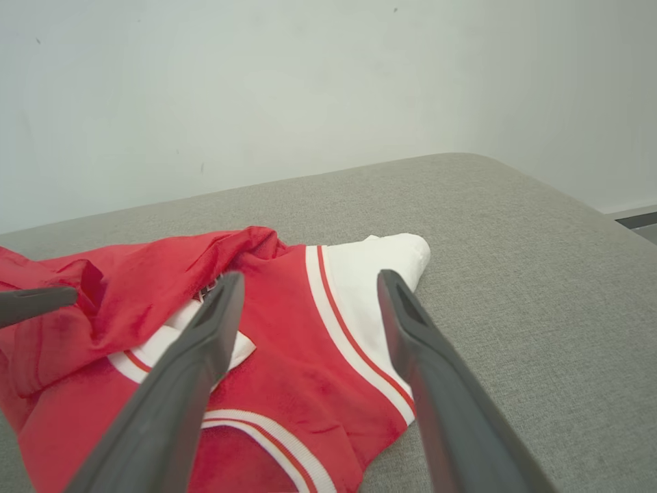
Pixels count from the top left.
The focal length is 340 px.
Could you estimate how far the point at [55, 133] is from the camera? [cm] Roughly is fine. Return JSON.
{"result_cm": 59}
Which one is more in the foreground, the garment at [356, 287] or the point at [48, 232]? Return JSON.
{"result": "garment at [356, 287]"}
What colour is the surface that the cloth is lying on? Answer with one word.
Grey
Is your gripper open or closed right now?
It is open
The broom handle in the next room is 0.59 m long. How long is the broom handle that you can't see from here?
The broom handle is 0.59 m long.
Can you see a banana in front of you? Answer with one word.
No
